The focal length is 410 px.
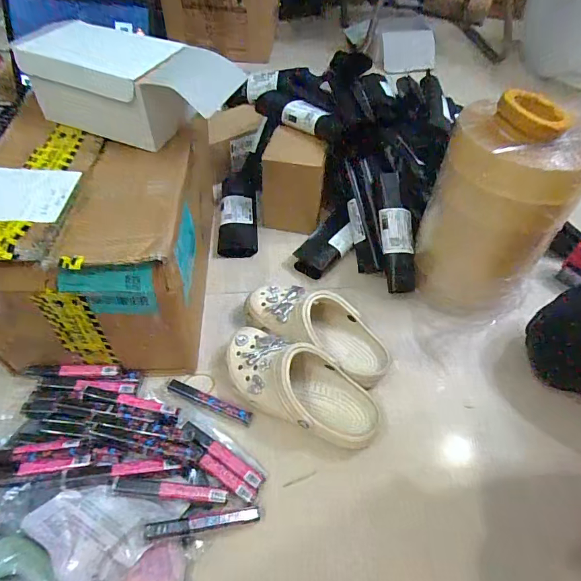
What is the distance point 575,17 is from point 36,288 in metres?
1.625

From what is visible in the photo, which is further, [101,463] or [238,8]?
[238,8]

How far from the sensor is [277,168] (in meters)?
0.698

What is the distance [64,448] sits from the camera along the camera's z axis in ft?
1.497

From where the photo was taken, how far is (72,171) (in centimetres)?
49.9

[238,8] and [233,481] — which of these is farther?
[238,8]

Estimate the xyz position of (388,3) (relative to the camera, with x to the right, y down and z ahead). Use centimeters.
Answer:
(36.7, -108.0, 152.8)

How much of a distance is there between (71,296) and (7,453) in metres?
0.197

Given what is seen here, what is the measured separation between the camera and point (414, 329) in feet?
2.140

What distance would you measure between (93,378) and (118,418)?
0.264 ft

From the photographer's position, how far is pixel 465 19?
1.639 metres

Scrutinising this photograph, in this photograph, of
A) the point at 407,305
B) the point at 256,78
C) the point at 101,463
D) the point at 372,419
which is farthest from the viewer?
the point at 256,78

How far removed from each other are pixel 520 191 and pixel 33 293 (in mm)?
581

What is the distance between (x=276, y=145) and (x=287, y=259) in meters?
0.200

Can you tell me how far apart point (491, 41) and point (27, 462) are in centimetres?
190.3

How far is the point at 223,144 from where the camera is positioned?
2.744ft

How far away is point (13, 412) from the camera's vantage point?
0.532 metres

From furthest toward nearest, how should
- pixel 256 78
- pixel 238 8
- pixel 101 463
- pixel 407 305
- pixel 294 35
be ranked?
pixel 294 35 → pixel 238 8 → pixel 256 78 → pixel 407 305 → pixel 101 463

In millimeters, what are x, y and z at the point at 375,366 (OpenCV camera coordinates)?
(120, 107, 573)

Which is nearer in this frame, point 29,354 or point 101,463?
point 101,463

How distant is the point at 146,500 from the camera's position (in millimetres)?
449

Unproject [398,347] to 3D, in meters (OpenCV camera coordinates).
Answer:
(0.167, 0.089, 0.628)

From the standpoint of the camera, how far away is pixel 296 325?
1.908 feet
